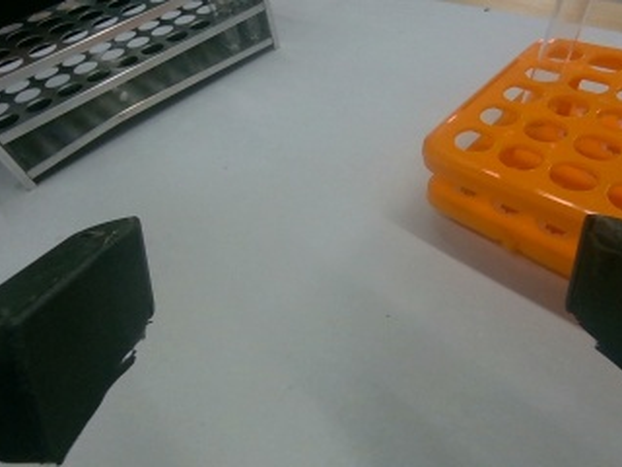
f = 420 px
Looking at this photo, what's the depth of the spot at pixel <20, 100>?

Close to 30.5 cm.

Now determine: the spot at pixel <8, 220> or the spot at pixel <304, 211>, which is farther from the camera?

The spot at pixel <8, 220> sits farther back.

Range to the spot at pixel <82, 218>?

Approximately 27.6 cm.

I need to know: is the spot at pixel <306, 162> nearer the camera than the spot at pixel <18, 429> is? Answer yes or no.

No

